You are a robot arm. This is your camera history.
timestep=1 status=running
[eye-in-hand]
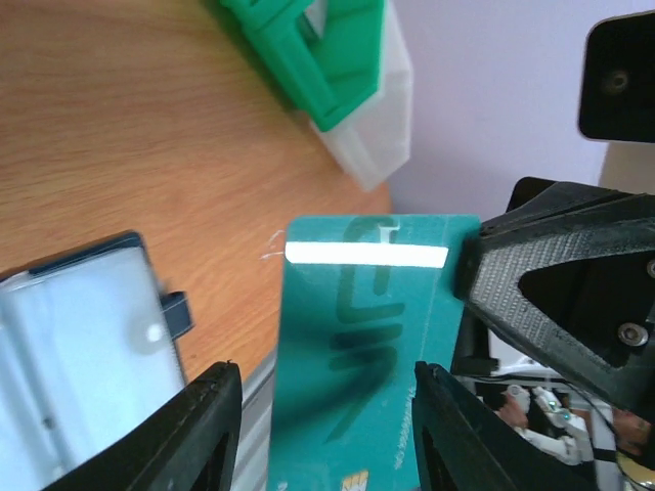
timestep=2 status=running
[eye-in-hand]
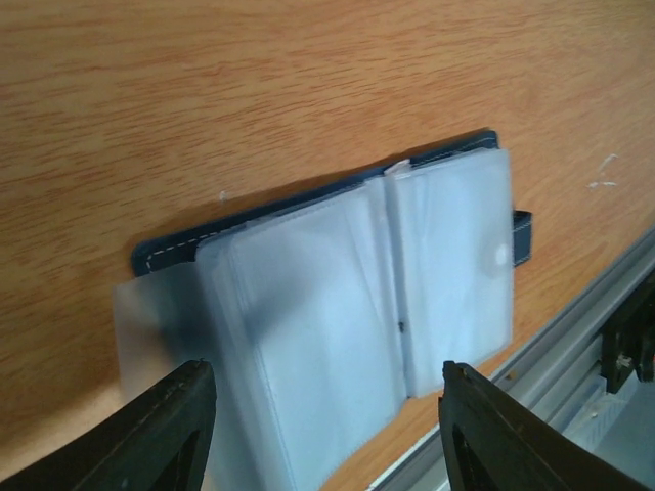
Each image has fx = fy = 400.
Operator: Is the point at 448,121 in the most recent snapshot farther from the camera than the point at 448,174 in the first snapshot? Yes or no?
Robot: no
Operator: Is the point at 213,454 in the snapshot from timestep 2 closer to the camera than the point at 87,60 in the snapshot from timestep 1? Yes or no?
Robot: yes
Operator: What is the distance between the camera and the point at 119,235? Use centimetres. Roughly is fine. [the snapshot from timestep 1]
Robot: 21 cm
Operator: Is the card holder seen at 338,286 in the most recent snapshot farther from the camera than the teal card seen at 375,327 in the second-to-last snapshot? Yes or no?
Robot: yes
